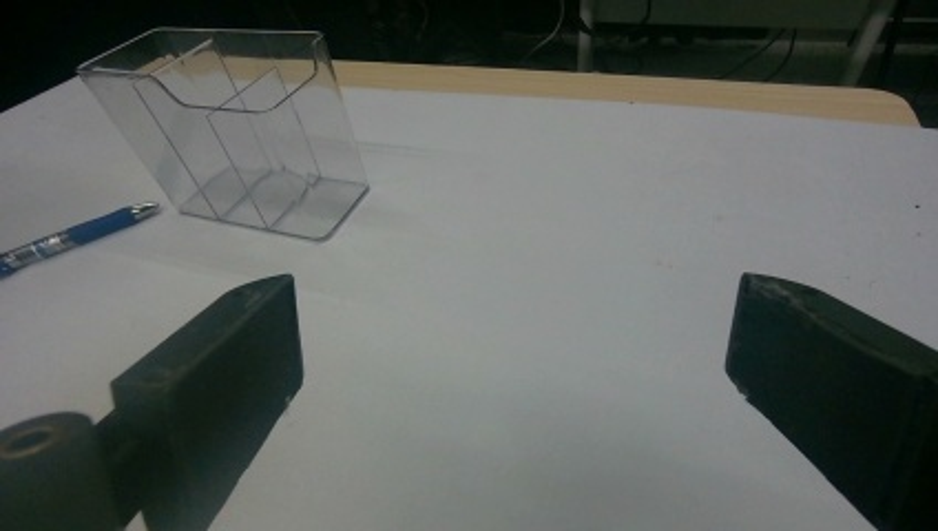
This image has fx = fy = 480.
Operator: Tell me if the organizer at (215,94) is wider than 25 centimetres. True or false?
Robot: false
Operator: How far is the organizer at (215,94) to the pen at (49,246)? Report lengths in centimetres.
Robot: ~14.5 centimetres
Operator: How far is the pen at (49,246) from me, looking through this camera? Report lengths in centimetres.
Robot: ~30.5 centimetres
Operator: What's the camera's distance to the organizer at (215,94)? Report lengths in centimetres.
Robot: ~30.1 centimetres
